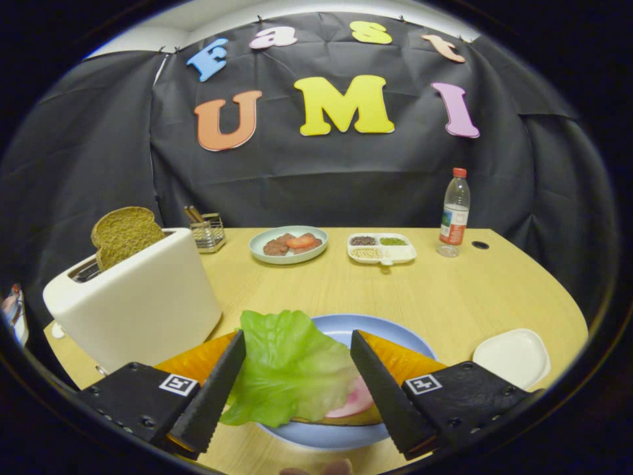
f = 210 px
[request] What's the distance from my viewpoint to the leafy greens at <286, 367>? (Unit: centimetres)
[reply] about 12 centimetres
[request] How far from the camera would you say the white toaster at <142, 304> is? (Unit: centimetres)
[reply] about 14 centimetres
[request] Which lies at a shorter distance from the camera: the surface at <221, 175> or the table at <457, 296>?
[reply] the table at <457, 296>
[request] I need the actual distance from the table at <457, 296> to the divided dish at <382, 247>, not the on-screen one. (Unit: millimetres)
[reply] about 240 millimetres
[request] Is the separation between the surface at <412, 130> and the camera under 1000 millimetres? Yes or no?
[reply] yes
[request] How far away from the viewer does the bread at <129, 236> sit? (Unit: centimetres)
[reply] about 17 centimetres
